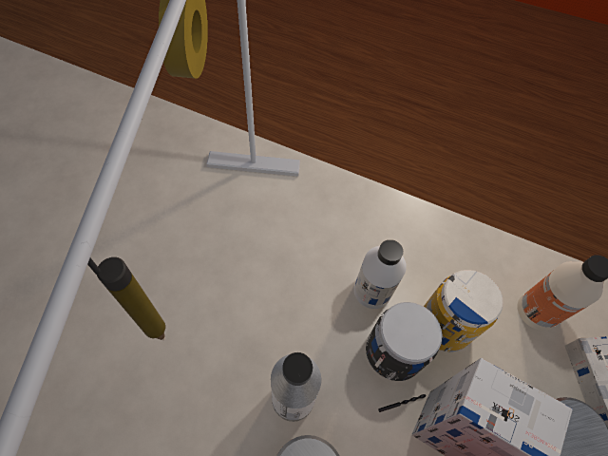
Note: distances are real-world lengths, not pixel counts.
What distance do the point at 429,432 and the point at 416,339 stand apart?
10.6 centimetres

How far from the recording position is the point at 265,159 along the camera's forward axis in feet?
2.563

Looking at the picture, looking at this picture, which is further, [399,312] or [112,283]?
[399,312]

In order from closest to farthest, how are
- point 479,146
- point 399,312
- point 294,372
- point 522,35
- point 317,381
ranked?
1. point 294,372
2. point 317,381
3. point 399,312
4. point 479,146
5. point 522,35

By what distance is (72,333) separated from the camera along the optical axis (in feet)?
2.044

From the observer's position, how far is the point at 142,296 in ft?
0.840

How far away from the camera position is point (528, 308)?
0.646 metres

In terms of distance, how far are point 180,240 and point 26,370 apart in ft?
1.771

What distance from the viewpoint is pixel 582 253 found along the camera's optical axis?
1.736 metres

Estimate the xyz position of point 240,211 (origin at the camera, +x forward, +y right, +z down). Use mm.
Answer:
(739, -104, -27)

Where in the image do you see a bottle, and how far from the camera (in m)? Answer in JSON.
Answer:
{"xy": [564, 292], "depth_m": 0.573}

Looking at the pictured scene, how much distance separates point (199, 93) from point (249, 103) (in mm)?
1538

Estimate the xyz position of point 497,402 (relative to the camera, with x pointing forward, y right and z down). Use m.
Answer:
(0.434, 0.184, 0.166)

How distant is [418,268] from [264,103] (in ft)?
5.058

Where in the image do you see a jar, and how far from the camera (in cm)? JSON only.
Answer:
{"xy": [465, 308], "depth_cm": 54.8}

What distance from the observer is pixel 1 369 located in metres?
0.594

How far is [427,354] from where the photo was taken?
0.536m

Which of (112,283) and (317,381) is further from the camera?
(317,381)

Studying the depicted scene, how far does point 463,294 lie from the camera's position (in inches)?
21.95
